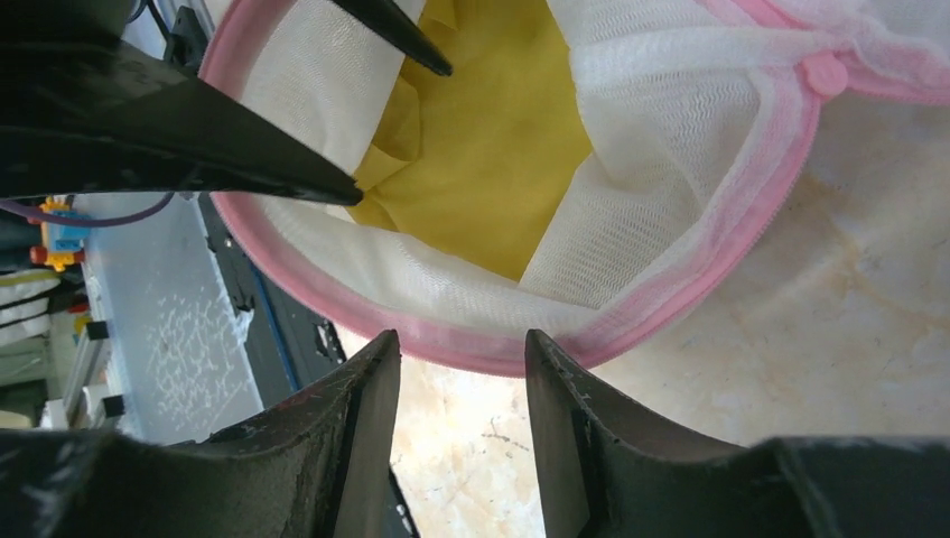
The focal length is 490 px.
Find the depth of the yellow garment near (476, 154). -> 20.1 centimetres
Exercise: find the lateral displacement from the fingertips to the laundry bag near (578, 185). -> 3.6 centimetres right
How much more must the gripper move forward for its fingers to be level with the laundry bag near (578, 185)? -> 3.5 centimetres
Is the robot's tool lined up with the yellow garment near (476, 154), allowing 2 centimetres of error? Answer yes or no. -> yes
